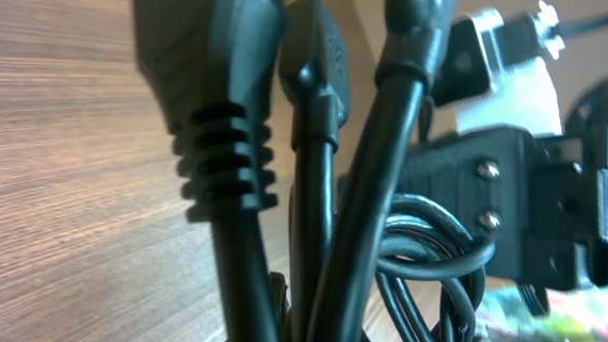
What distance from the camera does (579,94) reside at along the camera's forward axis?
2.034ft

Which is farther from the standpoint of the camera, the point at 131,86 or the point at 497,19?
the point at 131,86

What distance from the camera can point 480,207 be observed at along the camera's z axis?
5.72 inches

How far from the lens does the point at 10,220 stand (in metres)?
0.230

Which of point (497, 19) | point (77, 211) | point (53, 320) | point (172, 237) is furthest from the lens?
point (172, 237)

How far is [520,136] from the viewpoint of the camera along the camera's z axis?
0.476ft

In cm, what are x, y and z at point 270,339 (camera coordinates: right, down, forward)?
(-0.6, 2.9, 5.9)

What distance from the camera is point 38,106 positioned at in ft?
0.854

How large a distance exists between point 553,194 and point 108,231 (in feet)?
0.966

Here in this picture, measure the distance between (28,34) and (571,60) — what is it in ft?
2.580

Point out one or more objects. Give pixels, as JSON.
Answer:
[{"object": "moulded plugs", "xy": [222, 136]}]

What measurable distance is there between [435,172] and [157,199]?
254 mm

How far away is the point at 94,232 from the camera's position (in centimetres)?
26.7

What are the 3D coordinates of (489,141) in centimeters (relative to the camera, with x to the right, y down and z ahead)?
(7.8, -1.3, 14.5)

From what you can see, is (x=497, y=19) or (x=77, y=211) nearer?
(x=497, y=19)

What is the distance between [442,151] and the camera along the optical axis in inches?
5.68

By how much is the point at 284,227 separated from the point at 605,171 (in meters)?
0.337

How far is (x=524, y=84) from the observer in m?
0.165
